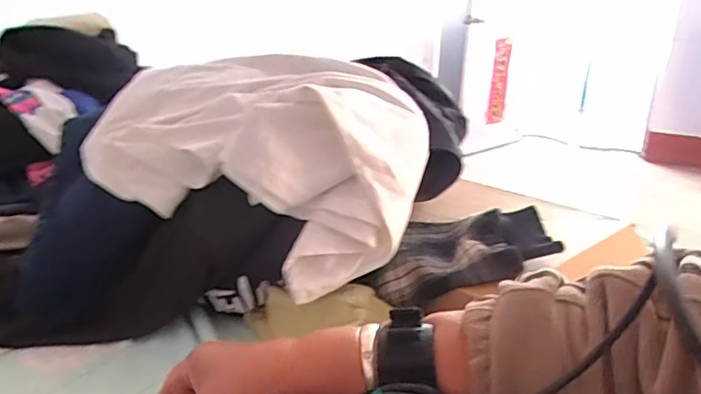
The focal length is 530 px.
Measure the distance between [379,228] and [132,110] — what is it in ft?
1.172

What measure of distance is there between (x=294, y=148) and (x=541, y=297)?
0.294 metres

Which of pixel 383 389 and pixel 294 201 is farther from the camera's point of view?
pixel 294 201

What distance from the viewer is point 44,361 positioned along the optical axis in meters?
0.536

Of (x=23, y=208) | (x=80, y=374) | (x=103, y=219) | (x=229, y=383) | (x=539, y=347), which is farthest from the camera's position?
(x=23, y=208)

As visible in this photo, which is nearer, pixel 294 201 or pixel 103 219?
pixel 294 201

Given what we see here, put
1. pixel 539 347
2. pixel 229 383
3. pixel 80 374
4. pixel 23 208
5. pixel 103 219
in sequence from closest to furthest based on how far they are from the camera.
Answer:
pixel 539 347
pixel 229 383
pixel 80 374
pixel 103 219
pixel 23 208

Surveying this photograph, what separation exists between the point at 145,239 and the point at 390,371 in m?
0.376

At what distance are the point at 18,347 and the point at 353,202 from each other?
38.3 centimetres

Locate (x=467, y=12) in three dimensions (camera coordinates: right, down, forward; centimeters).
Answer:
(60.4, -95.5, 274.4)

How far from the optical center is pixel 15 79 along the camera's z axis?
101.5 centimetres

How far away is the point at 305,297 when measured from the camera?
519 millimetres

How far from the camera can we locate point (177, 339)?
1.860 feet

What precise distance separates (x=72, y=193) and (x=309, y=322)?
12.04 inches

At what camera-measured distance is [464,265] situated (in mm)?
539

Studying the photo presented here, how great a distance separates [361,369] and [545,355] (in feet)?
0.358

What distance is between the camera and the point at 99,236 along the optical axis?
1.906ft

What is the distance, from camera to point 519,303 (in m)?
0.308

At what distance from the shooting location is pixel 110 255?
591 mm

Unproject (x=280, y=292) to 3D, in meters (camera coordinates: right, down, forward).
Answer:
(-0.076, 0.104, 0.576)

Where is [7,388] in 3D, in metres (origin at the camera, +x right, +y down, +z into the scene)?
(-0.319, 0.179, 0.495)

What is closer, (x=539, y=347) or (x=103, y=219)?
(x=539, y=347)

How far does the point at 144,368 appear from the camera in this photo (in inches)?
20.75
